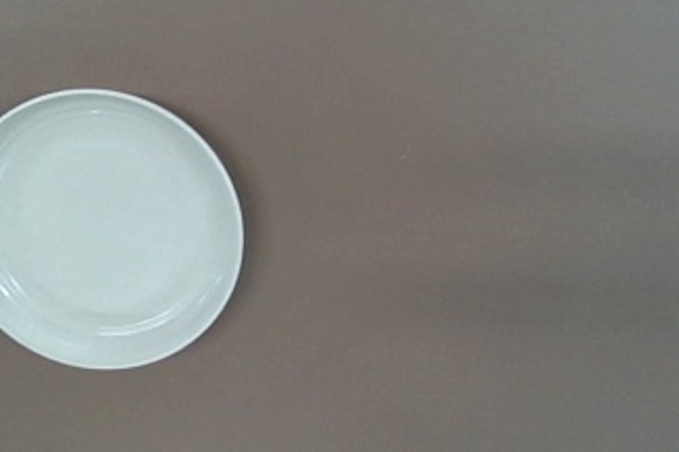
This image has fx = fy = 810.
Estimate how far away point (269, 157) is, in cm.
54.8
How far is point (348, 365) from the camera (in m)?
0.59
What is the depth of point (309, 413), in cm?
60.5
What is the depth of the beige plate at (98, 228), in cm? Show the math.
Actual size: about 20.1 cm
Edges: (97, 90), (97, 369)
Size in the image = 369 - 90 = 279 px
Distance = focal length * actual size / size in the image = 810 * 20.1 / 279 = 58.4 cm
